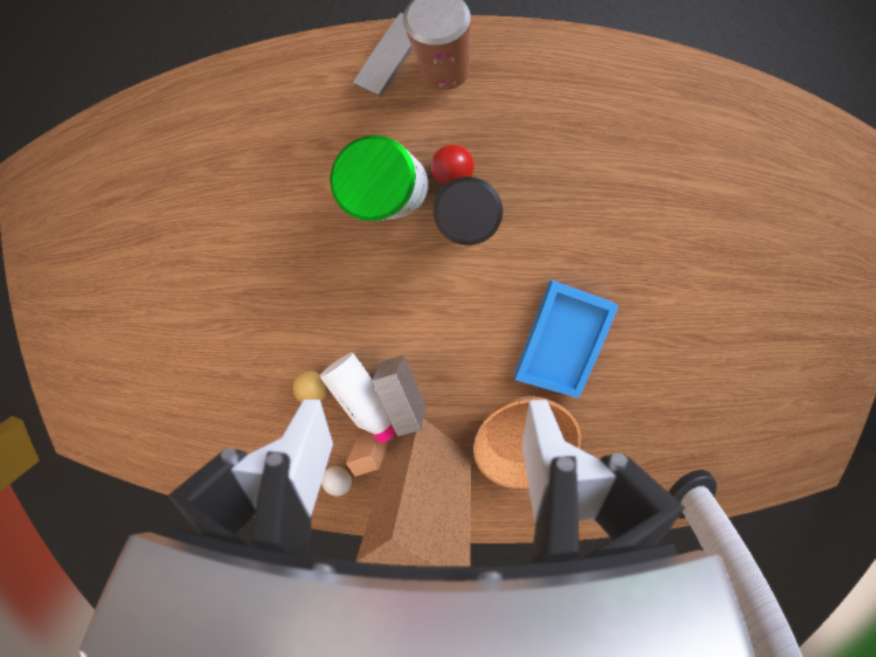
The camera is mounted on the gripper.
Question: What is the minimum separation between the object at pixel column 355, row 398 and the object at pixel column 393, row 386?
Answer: Approx. 7mm

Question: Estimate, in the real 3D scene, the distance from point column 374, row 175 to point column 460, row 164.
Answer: Approx. 98mm

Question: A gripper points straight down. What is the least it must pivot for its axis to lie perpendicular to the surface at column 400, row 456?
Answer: Approx. 90 degrees

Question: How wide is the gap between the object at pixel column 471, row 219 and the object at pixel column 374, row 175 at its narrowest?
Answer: Approx. 21mm

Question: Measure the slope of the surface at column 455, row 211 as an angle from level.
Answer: Approx. 0 degrees

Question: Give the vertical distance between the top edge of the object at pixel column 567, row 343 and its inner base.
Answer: Approx. 9mm

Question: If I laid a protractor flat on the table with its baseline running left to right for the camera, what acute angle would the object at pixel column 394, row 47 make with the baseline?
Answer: Approx. 59 degrees

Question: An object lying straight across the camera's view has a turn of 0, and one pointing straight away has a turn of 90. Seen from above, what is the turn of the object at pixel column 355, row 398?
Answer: Approx. 58 degrees

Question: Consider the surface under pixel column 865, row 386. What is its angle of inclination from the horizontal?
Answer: Approx. 0 degrees

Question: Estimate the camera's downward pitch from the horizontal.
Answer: Approx. 72 degrees

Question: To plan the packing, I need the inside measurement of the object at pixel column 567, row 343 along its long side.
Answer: Approx. 103mm

